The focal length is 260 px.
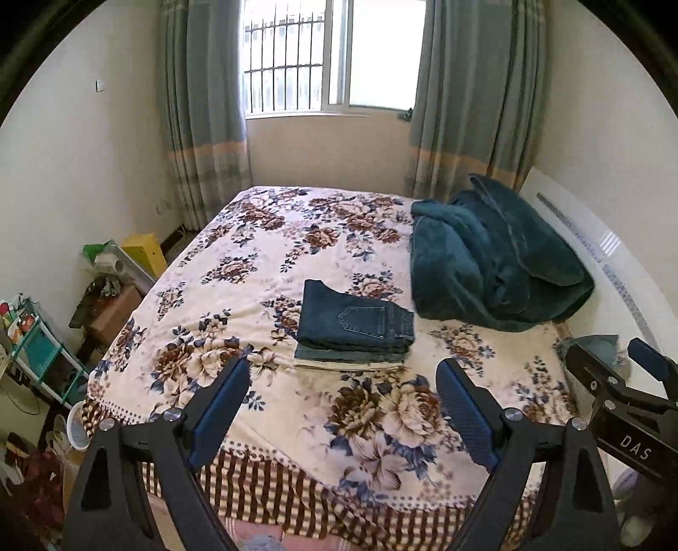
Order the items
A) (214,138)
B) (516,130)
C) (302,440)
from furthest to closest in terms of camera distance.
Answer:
(214,138), (516,130), (302,440)

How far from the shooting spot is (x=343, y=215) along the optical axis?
1352mm

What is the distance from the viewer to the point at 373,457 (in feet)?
1.784

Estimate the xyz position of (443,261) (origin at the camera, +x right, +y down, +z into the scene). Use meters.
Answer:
(0.352, -0.092, 0.836)

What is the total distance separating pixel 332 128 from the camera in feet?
5.159

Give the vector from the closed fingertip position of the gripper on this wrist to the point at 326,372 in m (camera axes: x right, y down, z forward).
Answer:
(-0.043, 0.207, 0.585)

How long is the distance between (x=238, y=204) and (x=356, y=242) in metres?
0.859

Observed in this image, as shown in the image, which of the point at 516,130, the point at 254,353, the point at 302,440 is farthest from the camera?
the point at 516,130

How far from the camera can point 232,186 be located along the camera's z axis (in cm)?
190.1

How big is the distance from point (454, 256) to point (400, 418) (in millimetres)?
563

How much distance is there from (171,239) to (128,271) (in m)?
0.874

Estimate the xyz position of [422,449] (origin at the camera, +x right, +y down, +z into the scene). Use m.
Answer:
(0.212, 0.423, 0.556)

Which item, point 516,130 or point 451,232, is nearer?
point 451,232

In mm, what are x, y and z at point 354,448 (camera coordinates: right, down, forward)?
(35, 404, 563)

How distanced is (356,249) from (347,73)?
1337mm

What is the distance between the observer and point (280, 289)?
948 millimetres

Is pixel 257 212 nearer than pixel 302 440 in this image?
No

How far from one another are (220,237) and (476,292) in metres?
1.199

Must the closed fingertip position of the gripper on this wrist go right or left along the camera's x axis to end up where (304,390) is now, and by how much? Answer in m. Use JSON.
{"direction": "left", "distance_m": 0.101}

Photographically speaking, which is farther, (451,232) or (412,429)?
(451,232)

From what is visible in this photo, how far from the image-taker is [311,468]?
0.511 metres

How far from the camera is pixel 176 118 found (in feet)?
4.610

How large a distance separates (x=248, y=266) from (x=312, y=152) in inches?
44.96

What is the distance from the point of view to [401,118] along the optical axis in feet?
4.798

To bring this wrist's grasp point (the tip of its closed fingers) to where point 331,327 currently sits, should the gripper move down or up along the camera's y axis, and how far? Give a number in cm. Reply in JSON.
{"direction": "down", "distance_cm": 7.2}

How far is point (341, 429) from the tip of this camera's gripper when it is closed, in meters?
0.573

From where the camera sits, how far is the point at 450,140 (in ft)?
4.589
